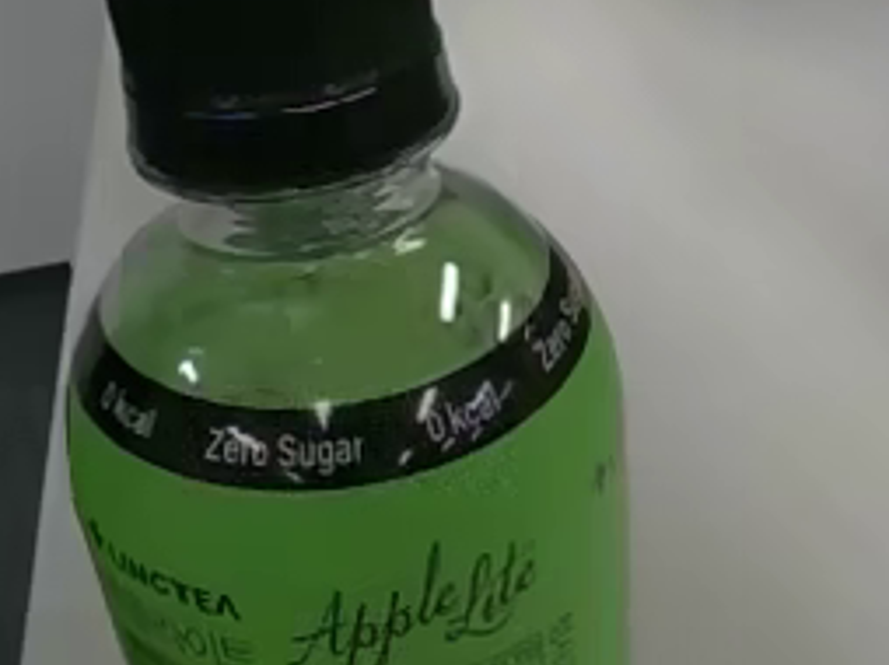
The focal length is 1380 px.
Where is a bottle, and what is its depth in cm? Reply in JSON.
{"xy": [365, 596], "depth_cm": 13.2}
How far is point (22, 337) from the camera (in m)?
1.804
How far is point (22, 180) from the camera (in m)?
1.818
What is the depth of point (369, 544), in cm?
13.0
